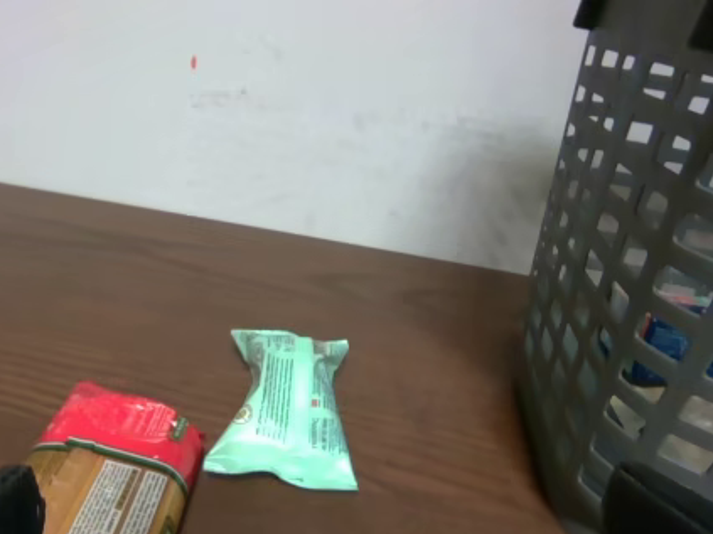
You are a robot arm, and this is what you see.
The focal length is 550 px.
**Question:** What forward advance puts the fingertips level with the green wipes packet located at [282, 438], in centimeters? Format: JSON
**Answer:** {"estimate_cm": 17.7}

